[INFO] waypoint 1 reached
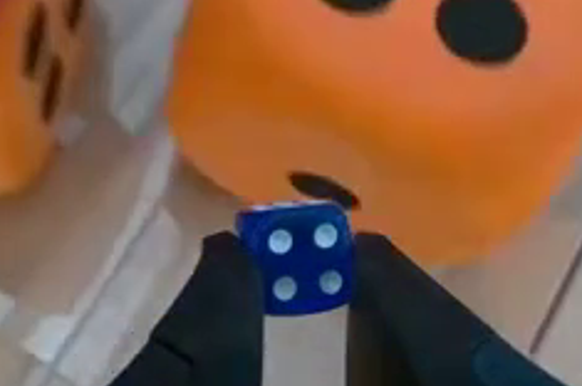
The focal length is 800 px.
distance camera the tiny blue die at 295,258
approximately 100 mm
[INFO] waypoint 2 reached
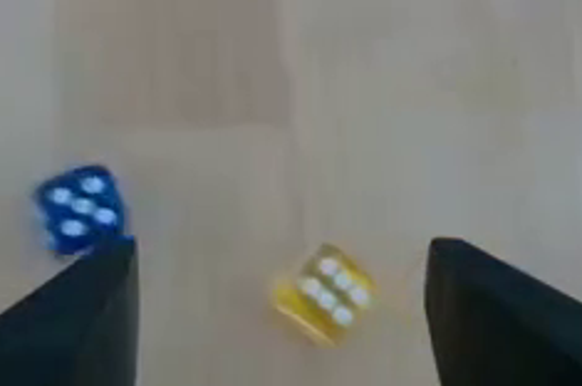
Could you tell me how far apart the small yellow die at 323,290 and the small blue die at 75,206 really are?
approximately 50 mm
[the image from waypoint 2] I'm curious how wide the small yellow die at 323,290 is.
approximately 16 mm
